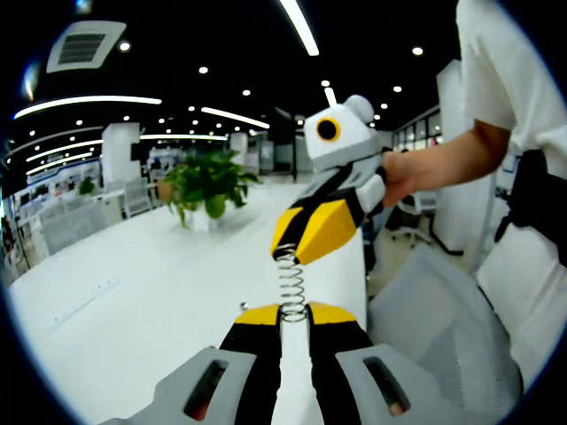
[INFO] d_depth(the spot at x=249, y=128, the spot at x=449, y=247): 370 cm
[INFO] d_depth(the spot at x=242, y=95, the spot at x=365, y=289): 352 cm
[INFO] d_depth(the spot at x=203, y=303, the spot at x=314, y=235): 20 cm
